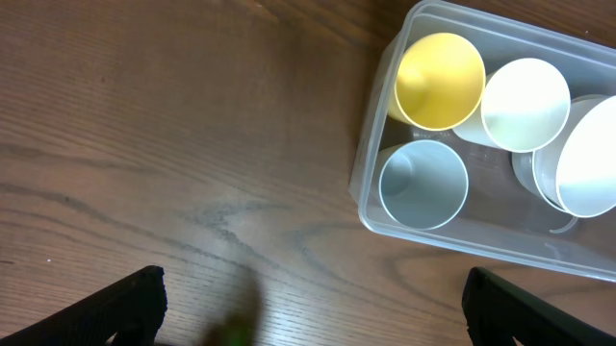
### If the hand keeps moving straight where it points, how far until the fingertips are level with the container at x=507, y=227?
Approx. 0.23 metres.

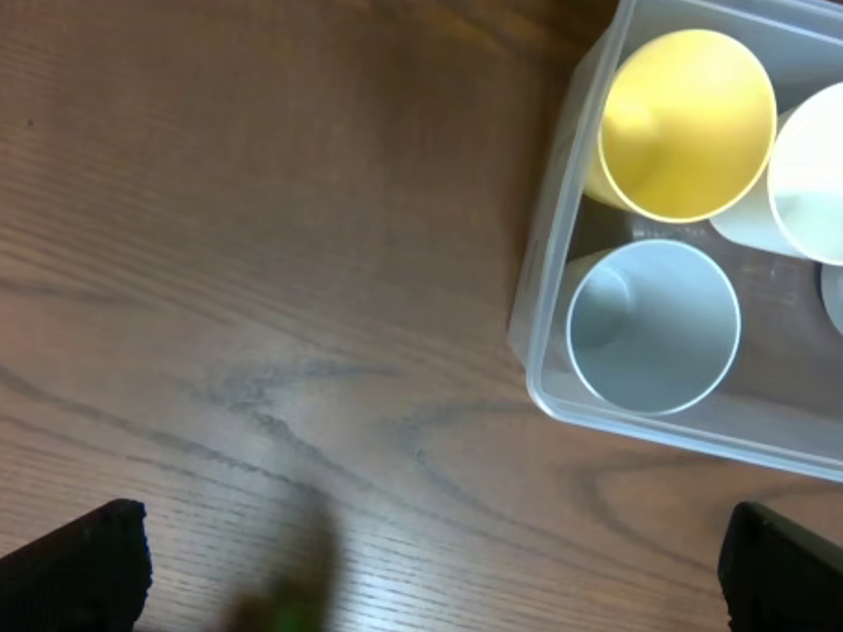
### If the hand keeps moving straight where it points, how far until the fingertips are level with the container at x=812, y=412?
Approx. 0.23 metres.

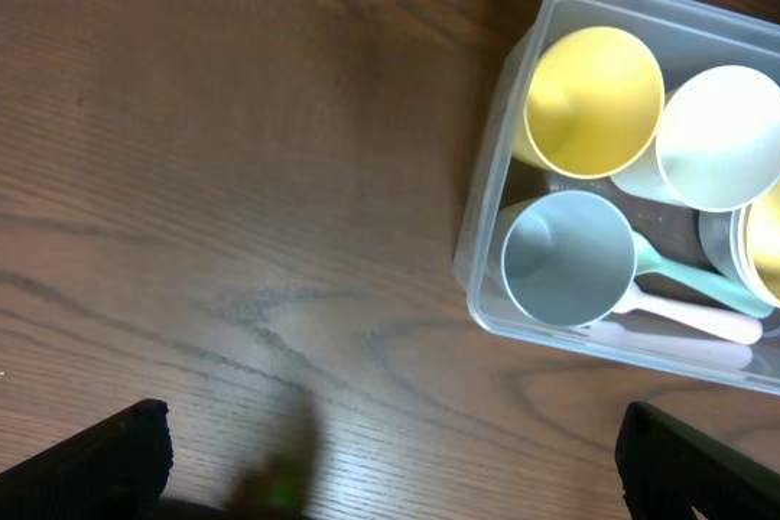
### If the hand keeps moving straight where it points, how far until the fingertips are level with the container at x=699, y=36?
Approx. 0.20 metres.

